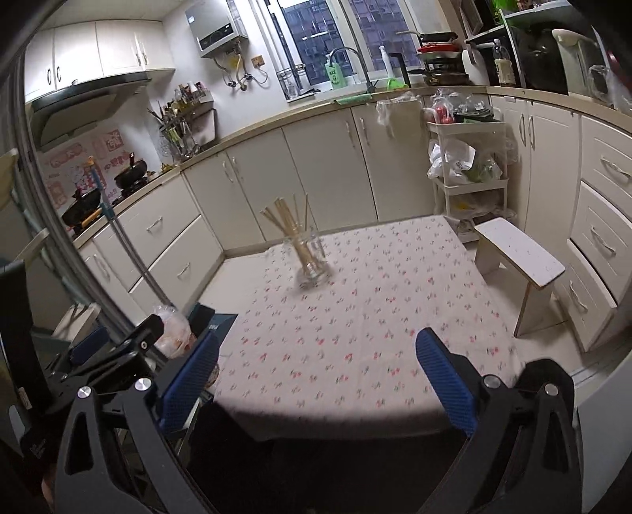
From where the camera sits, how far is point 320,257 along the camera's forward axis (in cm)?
58.4

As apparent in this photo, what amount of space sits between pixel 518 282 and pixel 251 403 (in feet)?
3.563

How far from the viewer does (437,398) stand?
0.271 metres

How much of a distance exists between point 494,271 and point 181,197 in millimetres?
1821

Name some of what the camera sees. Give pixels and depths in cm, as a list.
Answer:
- white stool (521, 257): 60.1 cm
- white trolley (470, 174): 88.7 cm

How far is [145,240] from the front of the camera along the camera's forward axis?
1.088 meters

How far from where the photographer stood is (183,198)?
1392 millimetres

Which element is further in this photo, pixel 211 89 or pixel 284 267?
pixel 211 89

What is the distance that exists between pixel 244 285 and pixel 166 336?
714 millimetres

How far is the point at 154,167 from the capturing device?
168.1 cm

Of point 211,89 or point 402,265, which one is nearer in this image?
point 402,265

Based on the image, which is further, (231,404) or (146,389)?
(231,404)

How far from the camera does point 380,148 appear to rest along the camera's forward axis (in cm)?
113.1

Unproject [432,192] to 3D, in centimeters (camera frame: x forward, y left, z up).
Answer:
(121.7, -63.8, 40.6)

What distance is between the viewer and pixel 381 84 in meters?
1.241

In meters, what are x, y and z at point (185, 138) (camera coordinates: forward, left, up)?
(1.582, 1.090, 1.038)

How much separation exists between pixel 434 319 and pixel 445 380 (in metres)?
0.339

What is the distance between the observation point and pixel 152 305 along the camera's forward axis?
1085mm
